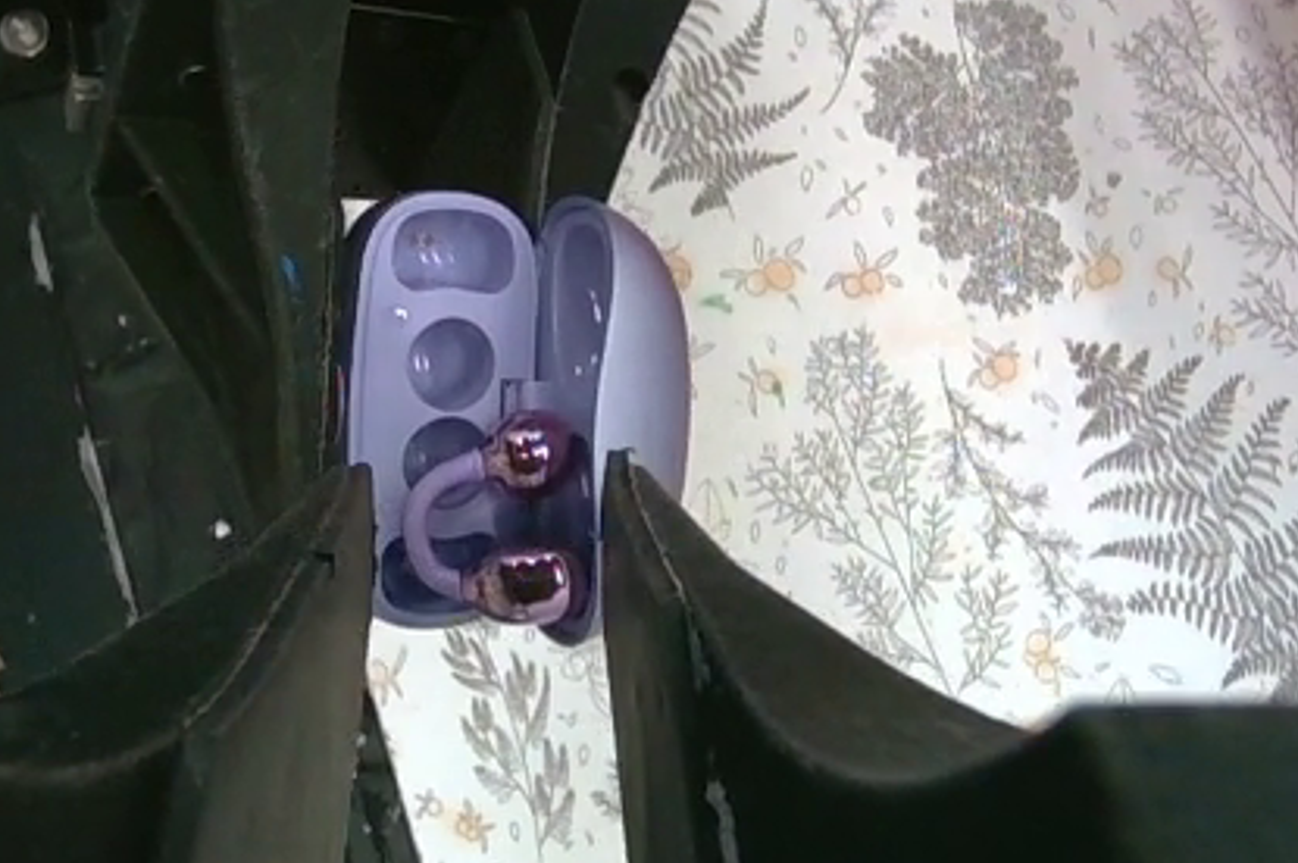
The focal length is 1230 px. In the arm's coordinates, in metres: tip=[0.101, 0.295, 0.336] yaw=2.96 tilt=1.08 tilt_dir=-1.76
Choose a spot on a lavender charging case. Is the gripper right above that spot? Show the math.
Lavender charging case: at (467, 307)
Where the gripper would land: (487, 502)
Gap right in the picture ≈ -0.003 m
Gap up in the picture ≈ 0.027 m
Picture right, in the arm's axes = (cos(yaw), sin(yaw)) = (cos(2.96), sin(2.96)) = (-0.984, 0.181)
Picture up, in the arm's axes = (-sin(yaw), cos(yaw)) = (-0.181, -0.984)
Move = gap right × picture right + gap up × picture up = -0.003 × (-0.984, 0.181) + 0.027 × (-0.181, -0.984) = (-0.002, -0.027) m
New position = tip + move = (0.101, 0.295) + (-0.002, -0.027) = (0.099, 0.268) m
Length of the move = √((-0.002)² + (-0.027)²) = 0.027 m
Lined up (within 0.02 m)? 0.027 ≥ 0.02, so no
